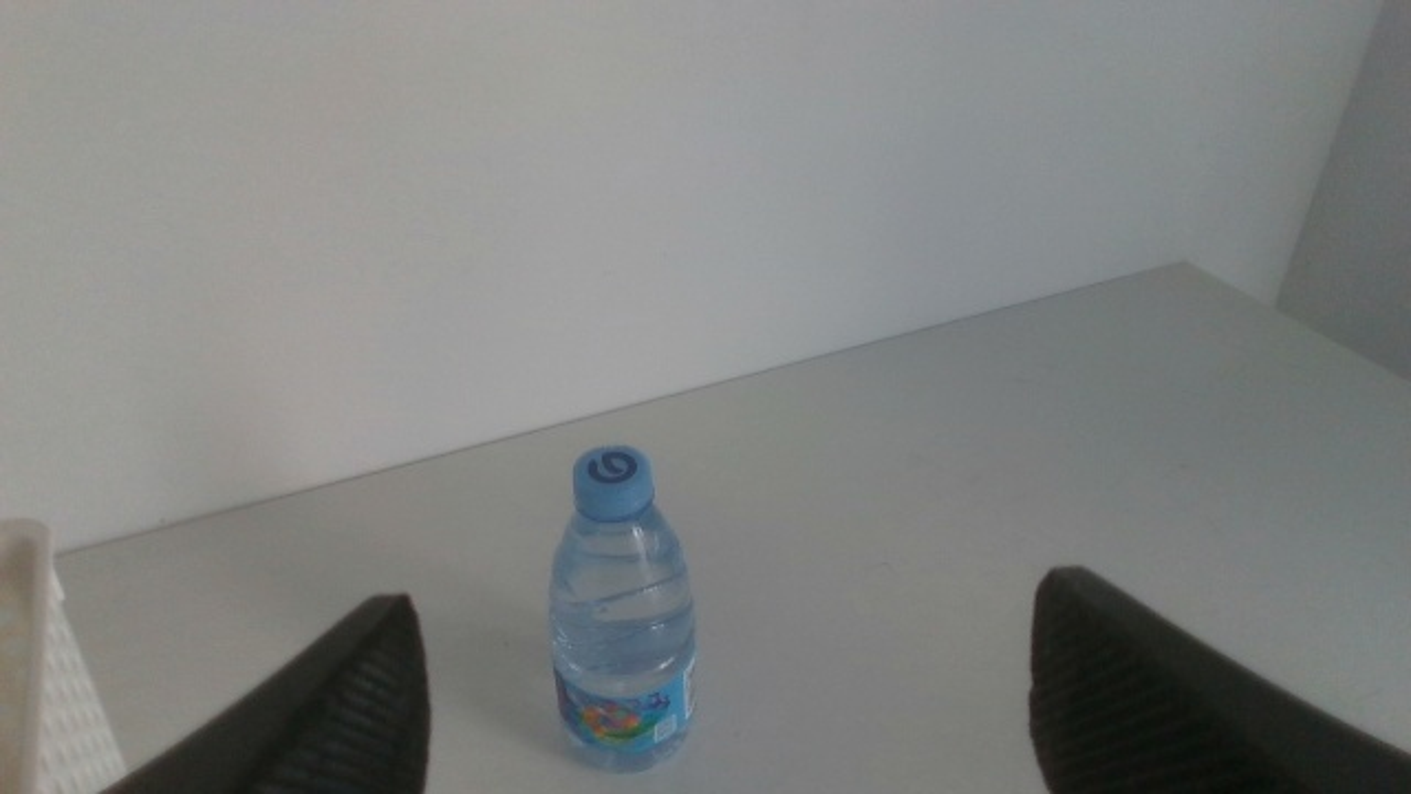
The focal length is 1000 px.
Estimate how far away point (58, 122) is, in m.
0.45
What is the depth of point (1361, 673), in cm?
49.9
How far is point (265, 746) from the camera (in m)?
0.08
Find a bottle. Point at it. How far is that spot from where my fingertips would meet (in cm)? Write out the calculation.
Where the fingertips would meet: pixel (748, 641), depth ≈ 11.9 cm
Bottle: pixel (620, 594), depth ≈ 40.4 cm
Ahead = object depth - fingertip depth = 40.4 - 11.9 = 28.5 cm
Right of the fingertips ≈ -4.3 cm
Down from the fingertips ≈ 5.0 cm
Straight-line distance = √(ahead² + right² + down²) = √(28.5² + (-4.3)² + 5.0²) = 29.3 cm
